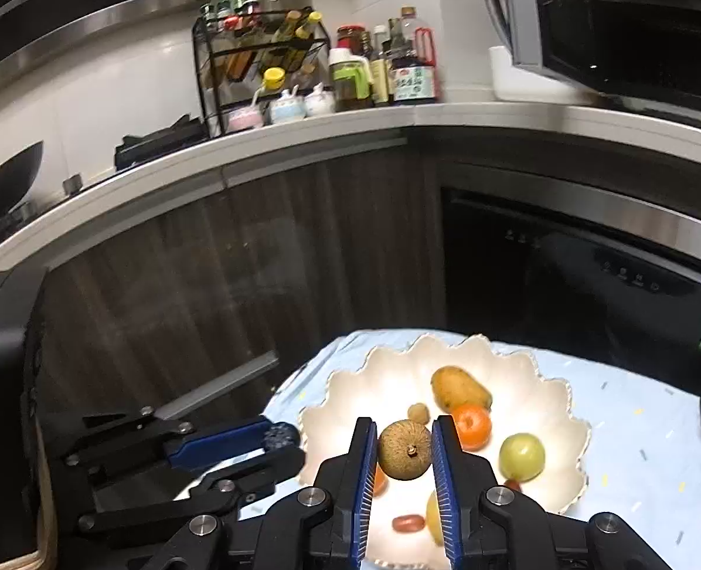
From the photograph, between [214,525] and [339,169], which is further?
[339,169]

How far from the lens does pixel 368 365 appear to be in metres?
0.412

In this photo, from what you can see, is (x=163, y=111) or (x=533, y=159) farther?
(x=163, y=111)

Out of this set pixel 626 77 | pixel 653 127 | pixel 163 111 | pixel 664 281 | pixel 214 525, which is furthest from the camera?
pixel 163 111

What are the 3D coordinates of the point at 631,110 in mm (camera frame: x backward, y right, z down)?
(-475, 508, -362)

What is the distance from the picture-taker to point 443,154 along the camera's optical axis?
0.646 meters

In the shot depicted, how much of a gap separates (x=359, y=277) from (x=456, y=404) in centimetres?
39.2

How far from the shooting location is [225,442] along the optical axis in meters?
0.158

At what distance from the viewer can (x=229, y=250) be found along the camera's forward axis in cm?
55.9

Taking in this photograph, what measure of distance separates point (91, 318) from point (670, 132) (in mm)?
812

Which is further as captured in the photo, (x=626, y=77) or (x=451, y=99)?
(x=451, y=99)

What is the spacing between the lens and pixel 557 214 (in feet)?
1.599

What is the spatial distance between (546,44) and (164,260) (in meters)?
0.576

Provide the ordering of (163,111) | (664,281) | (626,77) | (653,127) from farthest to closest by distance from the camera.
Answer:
(163,111)
(626,77)
(664,281)
(653,127)

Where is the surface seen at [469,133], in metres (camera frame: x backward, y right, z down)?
(-0.573, 0.197, -0.272)

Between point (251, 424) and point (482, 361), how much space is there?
0.995 ft

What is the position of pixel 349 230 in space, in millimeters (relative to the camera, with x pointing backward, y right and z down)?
(-669, -3, -102)

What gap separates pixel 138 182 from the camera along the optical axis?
428 mm

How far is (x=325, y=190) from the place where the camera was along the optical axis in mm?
615

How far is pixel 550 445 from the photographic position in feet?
0.956

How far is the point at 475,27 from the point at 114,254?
88.5cm

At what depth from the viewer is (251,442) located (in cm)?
16.9

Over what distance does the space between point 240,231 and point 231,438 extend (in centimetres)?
44.5
